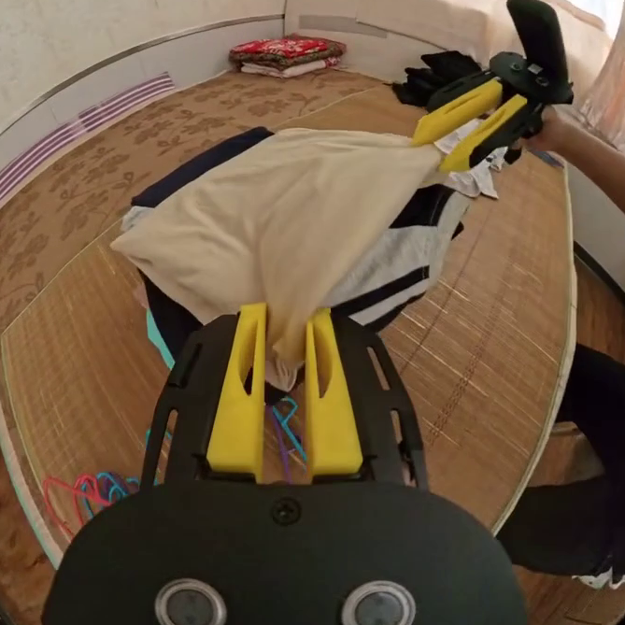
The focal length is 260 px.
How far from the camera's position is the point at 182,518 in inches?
1.65

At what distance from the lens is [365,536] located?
0.139ft

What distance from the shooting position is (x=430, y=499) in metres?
0.05

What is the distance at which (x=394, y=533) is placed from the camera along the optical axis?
0.04 m

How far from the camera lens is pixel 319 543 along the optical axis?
0.135 feet

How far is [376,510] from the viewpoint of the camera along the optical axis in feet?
0.15

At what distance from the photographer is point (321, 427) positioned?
2.78 inches

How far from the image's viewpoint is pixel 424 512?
0.152 feet

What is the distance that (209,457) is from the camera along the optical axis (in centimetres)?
6.1
